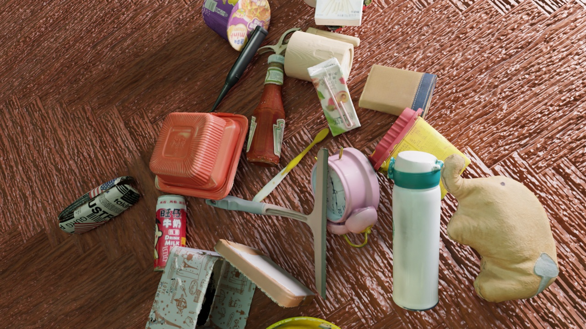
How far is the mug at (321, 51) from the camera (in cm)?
76.7
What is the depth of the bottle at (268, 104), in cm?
76.3
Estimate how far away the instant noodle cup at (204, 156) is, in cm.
76.3
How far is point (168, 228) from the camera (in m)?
0.731
